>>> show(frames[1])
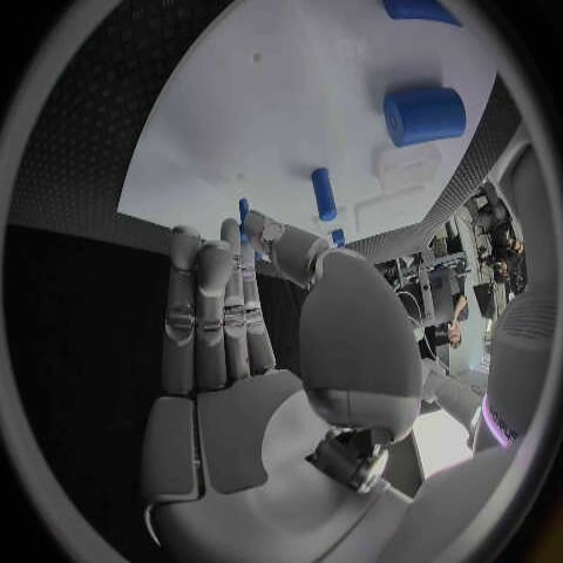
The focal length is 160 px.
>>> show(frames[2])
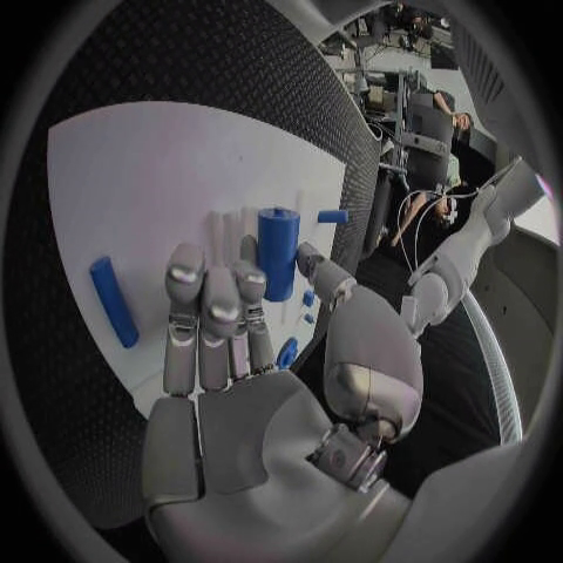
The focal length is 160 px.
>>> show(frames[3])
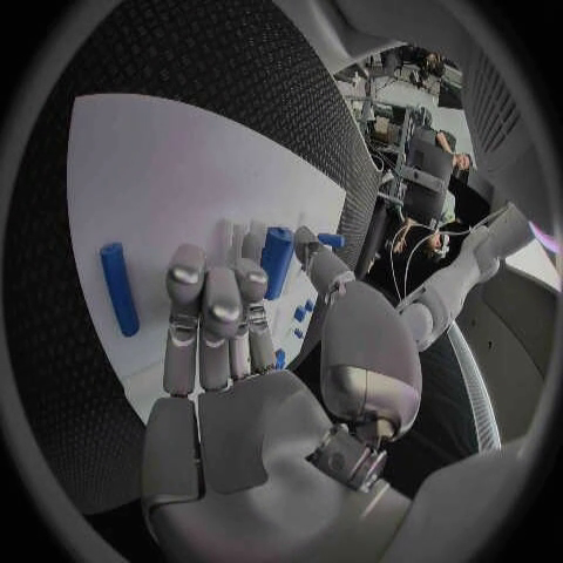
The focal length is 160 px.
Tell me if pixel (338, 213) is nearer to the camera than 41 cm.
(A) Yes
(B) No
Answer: A
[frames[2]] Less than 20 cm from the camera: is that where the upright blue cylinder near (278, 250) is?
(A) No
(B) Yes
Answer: B
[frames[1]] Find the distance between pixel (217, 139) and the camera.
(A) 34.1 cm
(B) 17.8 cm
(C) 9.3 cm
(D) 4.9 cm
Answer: C
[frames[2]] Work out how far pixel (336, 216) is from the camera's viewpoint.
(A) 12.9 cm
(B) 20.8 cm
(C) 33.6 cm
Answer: B
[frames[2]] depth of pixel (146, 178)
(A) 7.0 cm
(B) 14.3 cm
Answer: A
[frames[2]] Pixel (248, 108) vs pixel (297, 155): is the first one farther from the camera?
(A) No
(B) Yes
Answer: A
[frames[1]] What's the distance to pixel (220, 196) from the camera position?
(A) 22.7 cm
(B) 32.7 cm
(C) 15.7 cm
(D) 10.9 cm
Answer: C
